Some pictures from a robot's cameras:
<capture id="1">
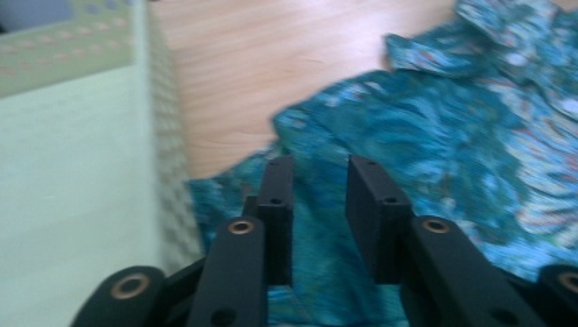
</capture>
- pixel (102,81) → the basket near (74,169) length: 9.1 centimetres
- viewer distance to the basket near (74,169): 21.5 centimetres
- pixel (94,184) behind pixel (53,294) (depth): 3.7 centimetres
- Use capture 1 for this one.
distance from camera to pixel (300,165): 19.5 centimetres
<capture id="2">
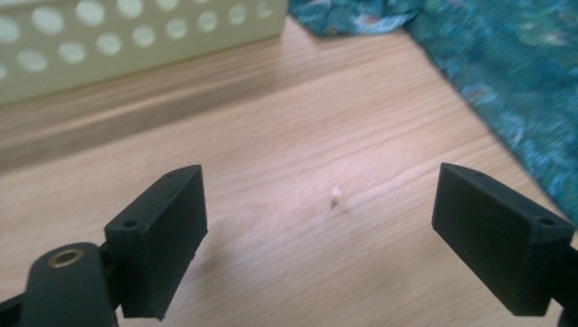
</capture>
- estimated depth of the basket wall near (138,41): 13.8 centimetres
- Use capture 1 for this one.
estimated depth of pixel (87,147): 22.5 centimetres
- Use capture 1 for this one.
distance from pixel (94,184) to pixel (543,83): 33.5 centimetres
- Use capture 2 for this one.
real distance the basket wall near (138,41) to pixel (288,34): 8.3 centimetres
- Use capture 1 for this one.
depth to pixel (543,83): 21.9 centimetres
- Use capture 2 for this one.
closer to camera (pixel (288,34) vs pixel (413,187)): Pixel (413,187)
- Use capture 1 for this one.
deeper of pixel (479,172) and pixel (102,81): Pixel (102,81)
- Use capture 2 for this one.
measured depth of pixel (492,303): 11.5 centimetres
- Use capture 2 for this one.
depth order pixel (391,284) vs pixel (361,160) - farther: Pixel (361,160)
